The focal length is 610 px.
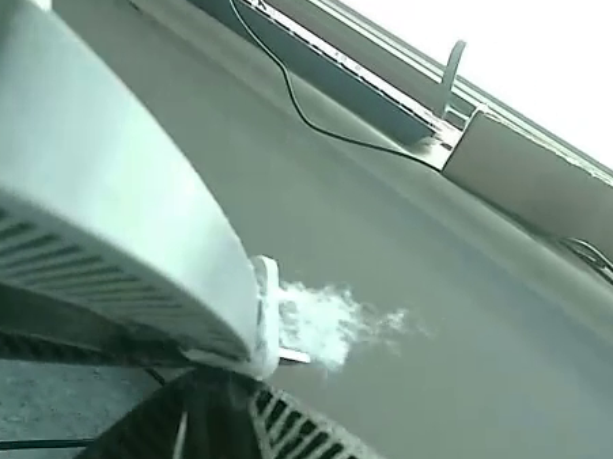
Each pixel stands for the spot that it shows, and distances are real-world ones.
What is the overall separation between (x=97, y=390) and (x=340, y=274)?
8.13 inches

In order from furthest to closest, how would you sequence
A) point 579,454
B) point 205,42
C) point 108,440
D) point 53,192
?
1. point 205,42
2. point 579,454
3. point 108,440
4. point 53,192

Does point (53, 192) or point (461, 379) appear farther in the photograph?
point (461, 379)

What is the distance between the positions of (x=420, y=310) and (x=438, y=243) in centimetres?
5.7

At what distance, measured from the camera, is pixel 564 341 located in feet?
1.464

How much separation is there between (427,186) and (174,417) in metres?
0.371

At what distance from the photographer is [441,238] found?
46.2cm

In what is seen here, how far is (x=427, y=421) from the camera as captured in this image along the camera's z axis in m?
0.498

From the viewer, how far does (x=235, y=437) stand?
110 millimetres

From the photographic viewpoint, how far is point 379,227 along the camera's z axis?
479mm

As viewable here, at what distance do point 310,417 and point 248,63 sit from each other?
1.418ft

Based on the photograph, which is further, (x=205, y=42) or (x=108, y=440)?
(x=205, y=42)

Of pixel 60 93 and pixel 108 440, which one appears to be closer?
pixel 60 93

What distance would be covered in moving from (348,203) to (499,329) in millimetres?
149

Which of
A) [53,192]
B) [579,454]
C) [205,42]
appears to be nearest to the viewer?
[53,192]

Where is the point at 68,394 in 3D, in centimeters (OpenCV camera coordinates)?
(-16.2, 11.2, 40.9)

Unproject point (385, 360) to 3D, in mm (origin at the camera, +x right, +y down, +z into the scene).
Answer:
(65, 108, 503)

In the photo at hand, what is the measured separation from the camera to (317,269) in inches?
19.99

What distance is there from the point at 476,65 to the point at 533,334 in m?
0.345

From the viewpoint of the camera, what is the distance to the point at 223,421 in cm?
11.1

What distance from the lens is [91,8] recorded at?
55.8 centimetres

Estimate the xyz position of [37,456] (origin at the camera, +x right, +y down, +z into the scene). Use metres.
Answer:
(-0.161, 0.136, 0.358)

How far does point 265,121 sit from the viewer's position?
0.501 meters
